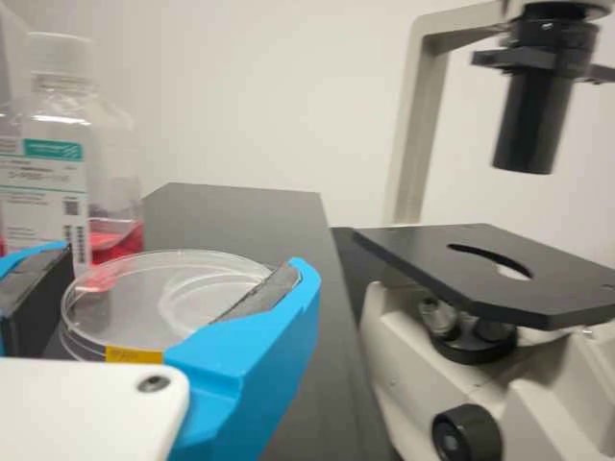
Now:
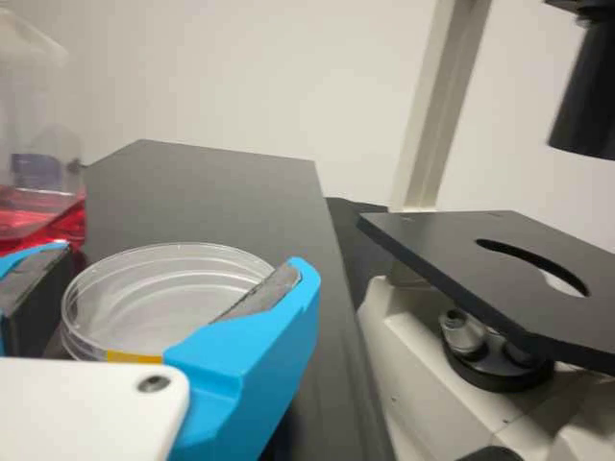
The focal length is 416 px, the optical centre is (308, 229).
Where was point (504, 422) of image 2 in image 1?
[476, 385]
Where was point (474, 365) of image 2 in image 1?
[451, 344]
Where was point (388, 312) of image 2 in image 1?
[383, 311]
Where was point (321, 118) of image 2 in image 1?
[325, 154]
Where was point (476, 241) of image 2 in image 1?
[447, 245]
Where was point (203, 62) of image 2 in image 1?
[217, 111]
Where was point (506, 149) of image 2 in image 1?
[498, 173]
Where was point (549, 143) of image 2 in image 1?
[493, 165]
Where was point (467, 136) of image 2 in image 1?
[460, 163]
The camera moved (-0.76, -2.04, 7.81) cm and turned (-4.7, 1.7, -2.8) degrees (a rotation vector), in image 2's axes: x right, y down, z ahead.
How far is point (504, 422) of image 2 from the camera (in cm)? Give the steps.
In image 1: (476, 385)
Lens distortion: small
Corrected for the turn = (476, 385) rotated by (4.7, -1.7, 2.8) degrees = (451, 353)
Shift in y = 353 - 422 = -69 px
Pixels from centre = 353 - 229 = 124 px
Depth = (focal length * move down - pixels from centre * move ahead) / shift = (416 * (-2.04) - 124 * 7.81) / (-69) = (-848.64 - 968.44) / (-69) = -1817.08 / (-69) = 26.3 cm
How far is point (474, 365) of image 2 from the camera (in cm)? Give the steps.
In image 1: (451, 344)
Lens distortion: small
Corrected for the turn = (451, 344) rotated by (4.7, -1.7, 2.8) degrees = (430, 313)
Shift in y = 313 - 365 = -52 px
Pixels from centre = 313 - 229 = 84 px
Depth = (focal length * move down - pixels from centre * move ahead) / shift = (416 * (-2.04) - 84 * 7.81) / (-52) = (-848.64 - 656.04) / (-52) = -1504.68 / (-52) = 28.9 cm
